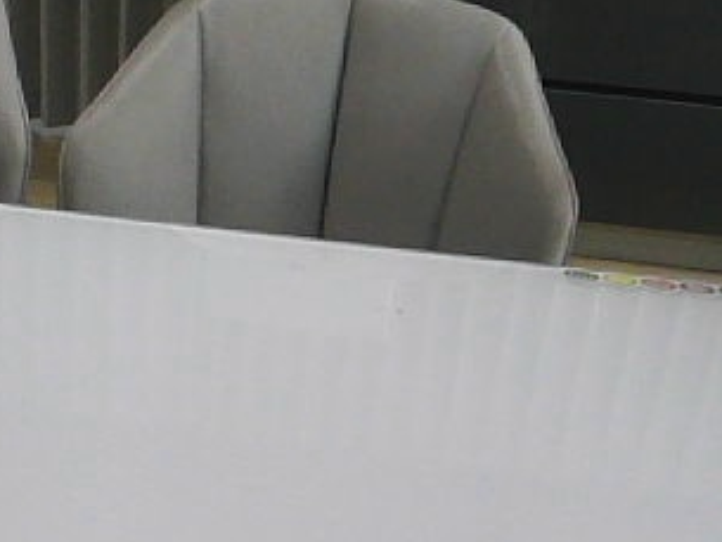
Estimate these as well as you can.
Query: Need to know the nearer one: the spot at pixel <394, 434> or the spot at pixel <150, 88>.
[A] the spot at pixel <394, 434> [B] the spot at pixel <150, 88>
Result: [A] the spot at pixel <394, 434>
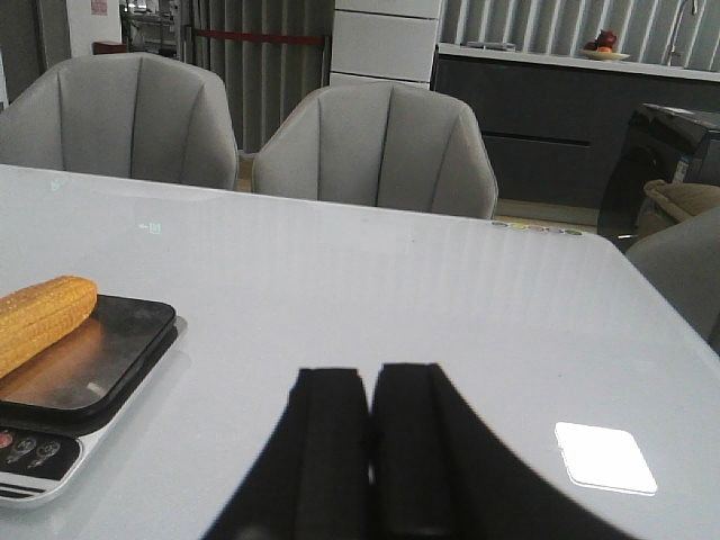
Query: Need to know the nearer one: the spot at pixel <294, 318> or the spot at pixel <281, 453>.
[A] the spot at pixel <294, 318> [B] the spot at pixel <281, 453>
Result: [B] the spot at pixel <281, 453>
